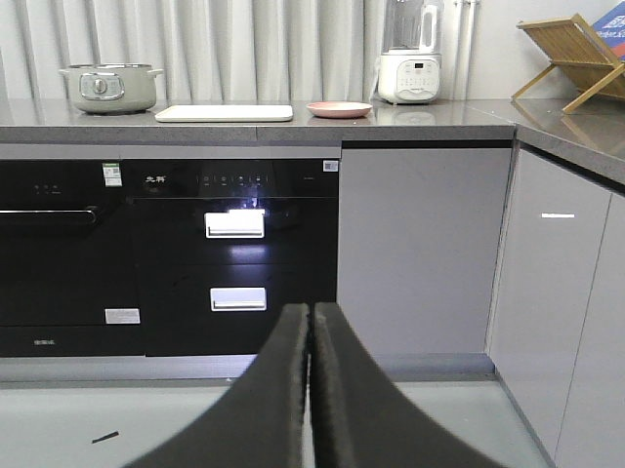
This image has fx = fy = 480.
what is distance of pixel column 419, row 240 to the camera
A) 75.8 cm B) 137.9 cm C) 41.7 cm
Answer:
B) 137.9 cm
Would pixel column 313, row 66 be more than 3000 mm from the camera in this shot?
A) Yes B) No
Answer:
B) No
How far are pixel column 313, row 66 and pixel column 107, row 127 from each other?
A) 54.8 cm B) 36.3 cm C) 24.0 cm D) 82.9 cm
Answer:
D) 82.9 cm
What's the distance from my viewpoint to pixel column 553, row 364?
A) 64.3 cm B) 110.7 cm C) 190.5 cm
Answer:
B) 110.7 cm
